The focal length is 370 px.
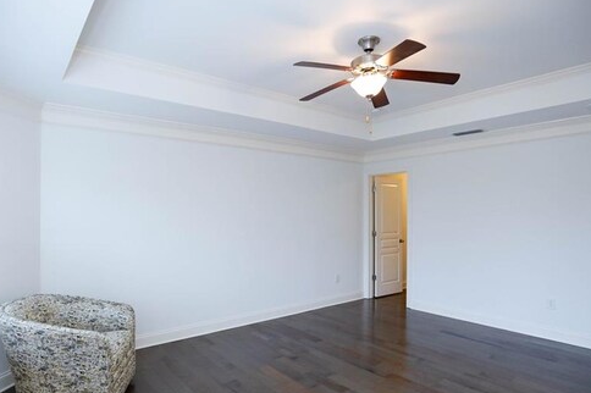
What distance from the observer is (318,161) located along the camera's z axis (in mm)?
5961

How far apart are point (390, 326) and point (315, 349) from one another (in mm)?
1373

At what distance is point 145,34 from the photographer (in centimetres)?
278

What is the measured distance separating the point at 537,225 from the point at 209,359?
420 cm

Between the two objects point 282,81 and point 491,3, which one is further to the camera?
point 282,81

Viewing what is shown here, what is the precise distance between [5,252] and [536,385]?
4771 mm

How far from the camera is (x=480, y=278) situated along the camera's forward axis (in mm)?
5195

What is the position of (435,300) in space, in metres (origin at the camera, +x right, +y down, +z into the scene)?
(2.09, 1.58, 5.66)

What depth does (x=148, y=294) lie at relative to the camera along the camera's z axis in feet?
13.5

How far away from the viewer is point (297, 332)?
4657mm

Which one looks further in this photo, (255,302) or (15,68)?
(255,302)

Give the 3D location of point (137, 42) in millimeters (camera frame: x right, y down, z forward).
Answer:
(-1245, -1210, 2883)

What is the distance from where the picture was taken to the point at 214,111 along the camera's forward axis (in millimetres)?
3826

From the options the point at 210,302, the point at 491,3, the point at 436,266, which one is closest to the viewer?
the point at 491,3

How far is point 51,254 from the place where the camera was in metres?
3.50

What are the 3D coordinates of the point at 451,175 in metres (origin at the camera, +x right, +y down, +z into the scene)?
(2.26, -0.31, 5.55)

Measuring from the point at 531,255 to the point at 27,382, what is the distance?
535 centimetres

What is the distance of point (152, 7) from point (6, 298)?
8.80 feet

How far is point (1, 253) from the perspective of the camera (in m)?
3.01

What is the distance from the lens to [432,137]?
17.3ft

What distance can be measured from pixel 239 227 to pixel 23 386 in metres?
2.91

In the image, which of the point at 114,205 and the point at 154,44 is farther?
the point at 114,205

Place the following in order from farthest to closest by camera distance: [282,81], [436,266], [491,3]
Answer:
[436,266] → [282,81] → [491,3]
